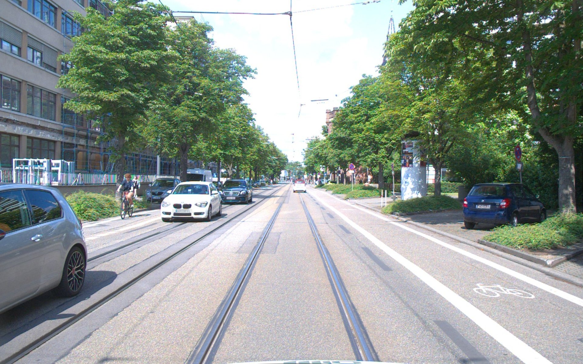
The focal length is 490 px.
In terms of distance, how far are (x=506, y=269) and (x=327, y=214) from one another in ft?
44.7

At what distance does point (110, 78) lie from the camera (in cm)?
2399

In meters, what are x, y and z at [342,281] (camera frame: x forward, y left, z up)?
(7.47, -0.71, -1.49)

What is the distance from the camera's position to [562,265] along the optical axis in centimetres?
929

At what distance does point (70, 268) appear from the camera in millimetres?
6238

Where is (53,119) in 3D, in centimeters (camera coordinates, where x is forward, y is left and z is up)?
(4536, 2249, 525)

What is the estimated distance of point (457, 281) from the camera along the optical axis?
7.65 m

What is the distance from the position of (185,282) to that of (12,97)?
37.9m

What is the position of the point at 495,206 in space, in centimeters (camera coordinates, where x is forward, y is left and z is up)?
(1535, -624, -82)

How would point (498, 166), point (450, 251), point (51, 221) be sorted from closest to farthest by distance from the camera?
point (51, 221) → point (450, 251) → point (498, 166)

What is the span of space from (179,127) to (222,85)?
4.77 meters

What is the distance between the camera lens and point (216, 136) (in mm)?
48123

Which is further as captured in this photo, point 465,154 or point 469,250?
point 465,154

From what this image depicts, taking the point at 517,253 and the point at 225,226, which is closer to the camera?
the point at 517,253

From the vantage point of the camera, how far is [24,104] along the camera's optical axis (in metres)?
39.7

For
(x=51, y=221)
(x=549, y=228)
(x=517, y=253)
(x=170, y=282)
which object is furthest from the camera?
(x=549, y=228)

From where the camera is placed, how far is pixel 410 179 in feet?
98.2

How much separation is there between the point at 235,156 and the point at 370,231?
5108cm

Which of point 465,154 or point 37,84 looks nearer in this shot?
point 465,154

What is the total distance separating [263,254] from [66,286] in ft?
14.5

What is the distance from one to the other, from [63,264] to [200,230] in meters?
8.96

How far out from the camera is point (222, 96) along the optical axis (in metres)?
35.2

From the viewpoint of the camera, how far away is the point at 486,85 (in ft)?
59.7
